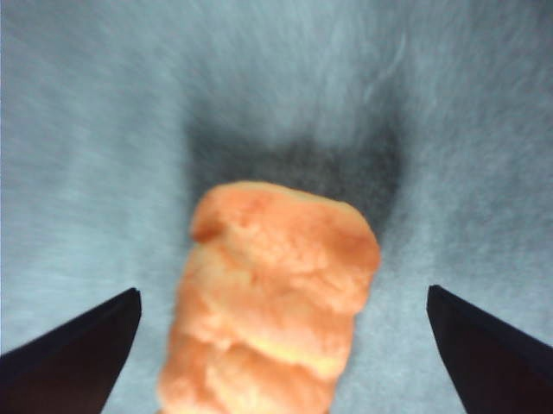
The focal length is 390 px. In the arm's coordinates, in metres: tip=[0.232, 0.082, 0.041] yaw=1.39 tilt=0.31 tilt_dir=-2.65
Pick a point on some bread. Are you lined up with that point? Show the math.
Bread: pixel (272, 293)
Spot straight below the gripper: (286, 299)
Error right in the image: about -0.001 m
Error up in the image: about 0.007 m
Image right, in the arm's axes = (cos(yaw), sin(yaw)) = (cos(1.39), sin(1.39)) = (0.180, 0.984)
Image up, in the arm's axes = (-sin(yaw), cos(yaw)) = (-0.984, 0.180)
Move = error right * image right + error up * image up = -0.001 * (0.180, 0.984) + 0.007 * (-0.984, 0.180) = (-0.007, 0.000) m
Goal = tip + move = (0.232, 0.082) + (-0.007, 0.000) = (0.225, 0.082) m
Distance to move = sqrt((-0.007)^2 + 0.000^2) = 0.007 m
Lined up (within 0.02 m)? 0.007 < 0.02, so yes
